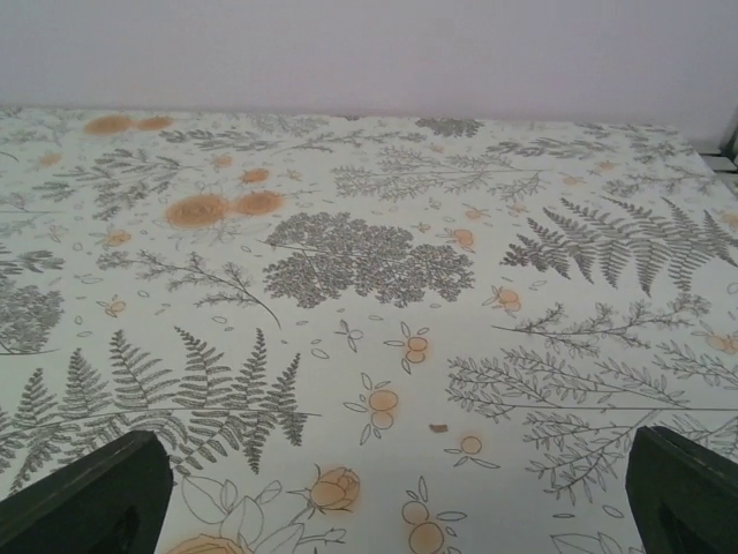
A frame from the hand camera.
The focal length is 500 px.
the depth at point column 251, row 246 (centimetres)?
30.8 centimetres
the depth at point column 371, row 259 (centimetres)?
29.6 centimetres
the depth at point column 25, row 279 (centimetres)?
29.0 centimetres
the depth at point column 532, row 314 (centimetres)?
25.8 centimetres
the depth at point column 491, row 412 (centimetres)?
21.3 centimetres
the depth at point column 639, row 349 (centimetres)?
23.7 centimetres
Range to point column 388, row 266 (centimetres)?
29.0 centimetres
